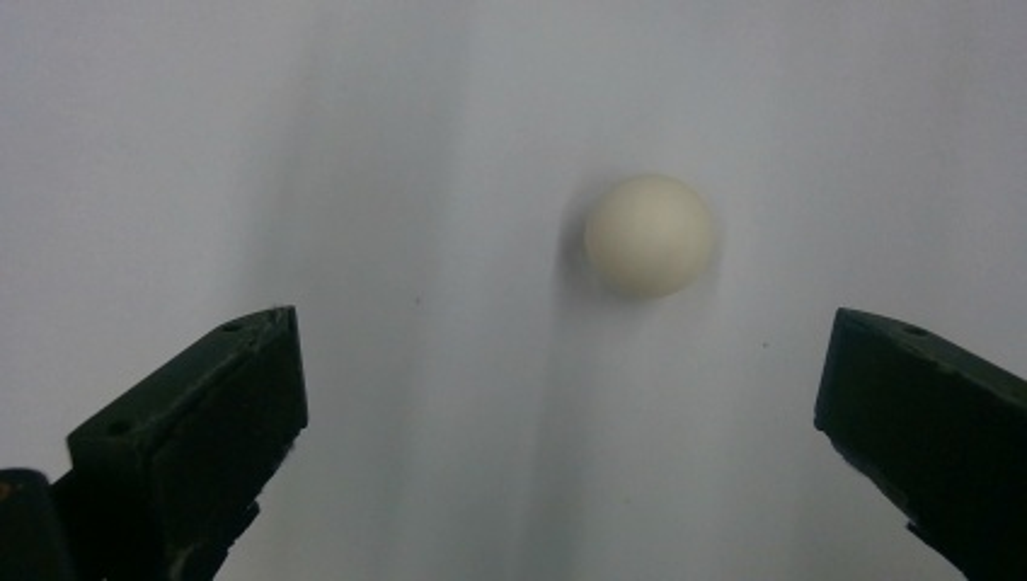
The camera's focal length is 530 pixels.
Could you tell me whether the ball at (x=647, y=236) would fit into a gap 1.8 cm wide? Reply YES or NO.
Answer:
NO
